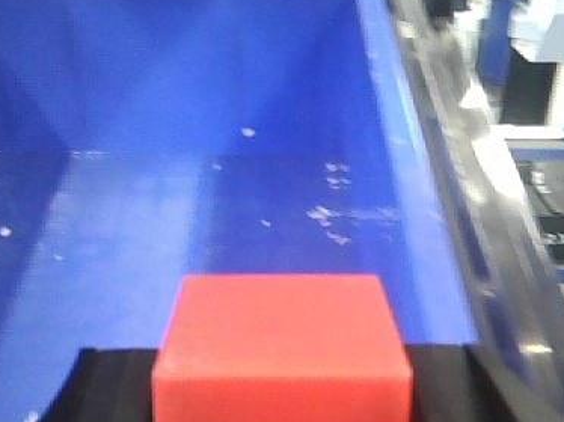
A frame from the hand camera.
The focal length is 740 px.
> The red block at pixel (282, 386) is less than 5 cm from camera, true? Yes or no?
No.
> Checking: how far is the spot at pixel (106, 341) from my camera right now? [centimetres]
~50.8 cm.
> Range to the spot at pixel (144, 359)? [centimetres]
~10.6 cm.
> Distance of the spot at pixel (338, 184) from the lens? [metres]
~0.644 m.
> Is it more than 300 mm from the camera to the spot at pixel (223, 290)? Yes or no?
No.
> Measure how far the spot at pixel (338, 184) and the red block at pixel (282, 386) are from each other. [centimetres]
~55.4 cm.
